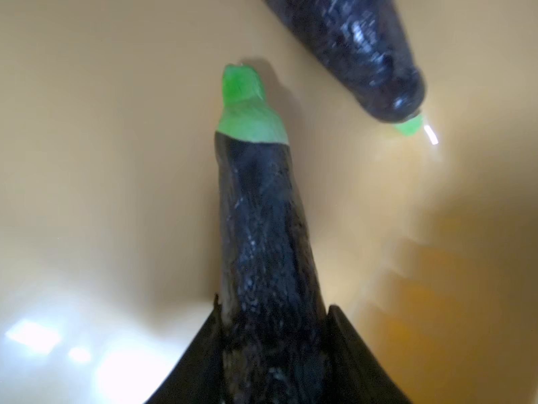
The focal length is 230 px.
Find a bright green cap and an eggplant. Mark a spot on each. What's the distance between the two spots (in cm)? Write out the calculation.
Bright green cap: pixel (253, 131), depth: about 8.1 cm
Eggplant: pixel (273, 310), depth: about 6.8 cm
Gap across the image: about 5.4 cm
Depth gap = 8.1 - 6.8 = 1.3 cm
Total distance = sqrt(gap across the image^2 + depth gap^2) = sqrt(5.4^2 + 1.3^2) = 5.6 cm
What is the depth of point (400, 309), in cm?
12.8
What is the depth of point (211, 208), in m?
0.100
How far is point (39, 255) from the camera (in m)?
0.079
